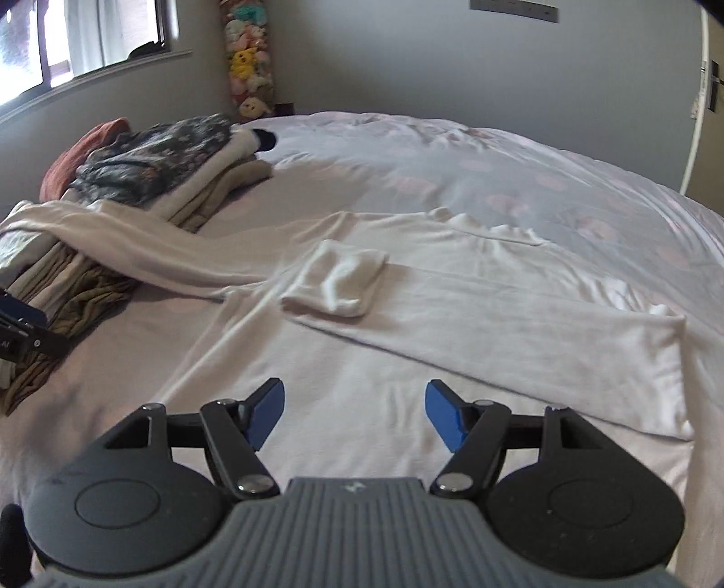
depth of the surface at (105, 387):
25 cm
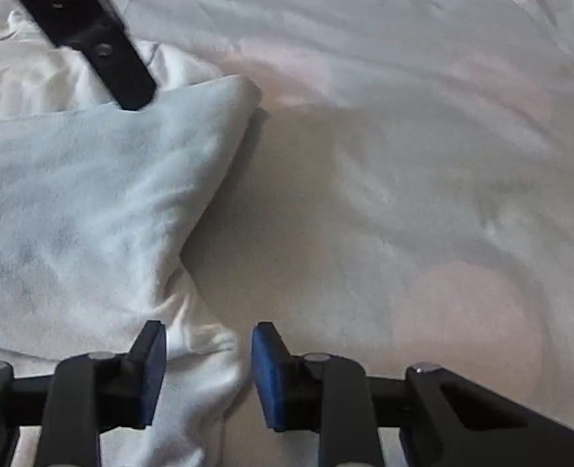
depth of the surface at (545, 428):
7 cm
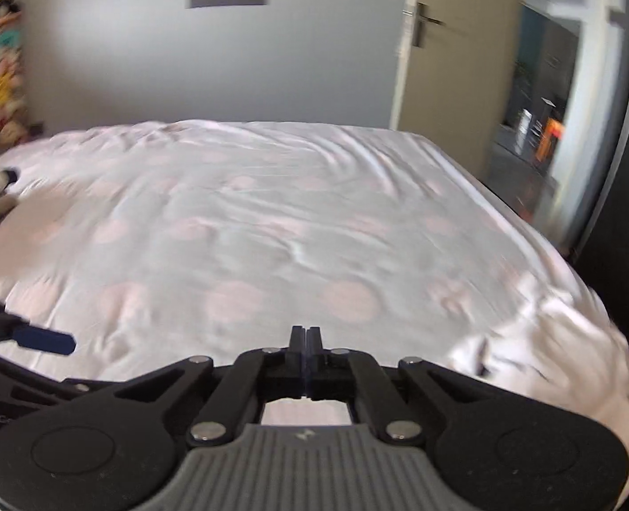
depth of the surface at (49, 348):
19 cm
